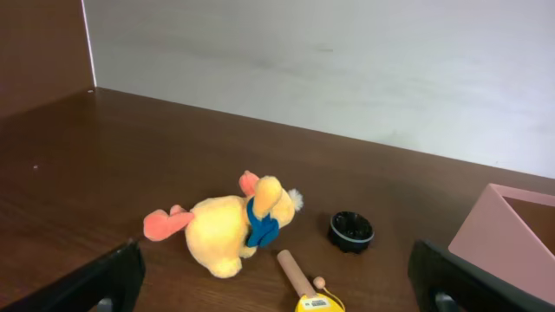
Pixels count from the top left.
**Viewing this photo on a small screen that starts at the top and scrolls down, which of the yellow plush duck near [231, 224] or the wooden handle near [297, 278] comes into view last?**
the wooden handle

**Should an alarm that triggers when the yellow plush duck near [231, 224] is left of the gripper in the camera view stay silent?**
no

